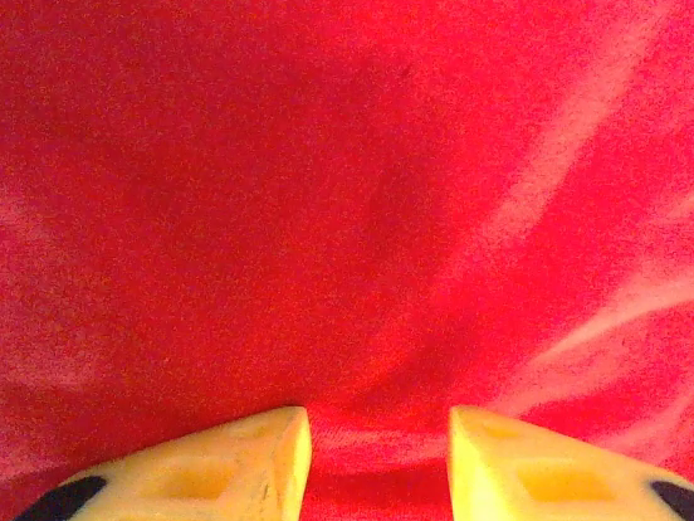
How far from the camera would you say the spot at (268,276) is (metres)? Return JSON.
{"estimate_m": 0.075}
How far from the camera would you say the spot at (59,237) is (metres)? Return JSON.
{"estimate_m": 0.063}
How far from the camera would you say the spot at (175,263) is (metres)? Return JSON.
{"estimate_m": 0.070}
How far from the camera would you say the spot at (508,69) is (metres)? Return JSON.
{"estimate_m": 0.072}
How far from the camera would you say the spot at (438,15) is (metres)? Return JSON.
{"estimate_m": 0.066}
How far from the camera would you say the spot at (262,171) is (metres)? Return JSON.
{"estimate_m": 0.069}
